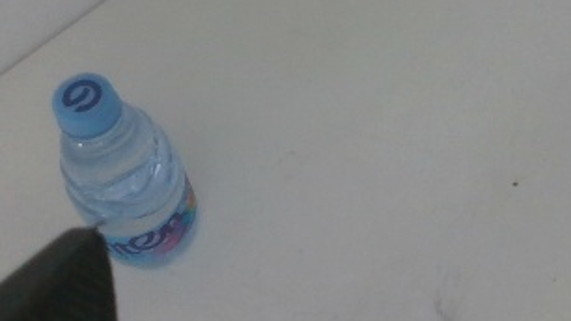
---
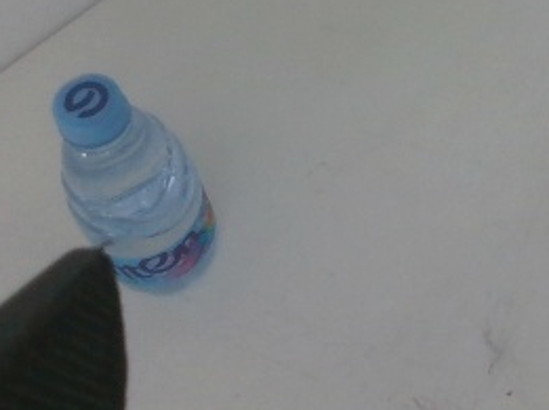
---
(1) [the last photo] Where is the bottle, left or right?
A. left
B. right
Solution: A
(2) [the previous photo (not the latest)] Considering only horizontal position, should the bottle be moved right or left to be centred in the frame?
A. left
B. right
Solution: B
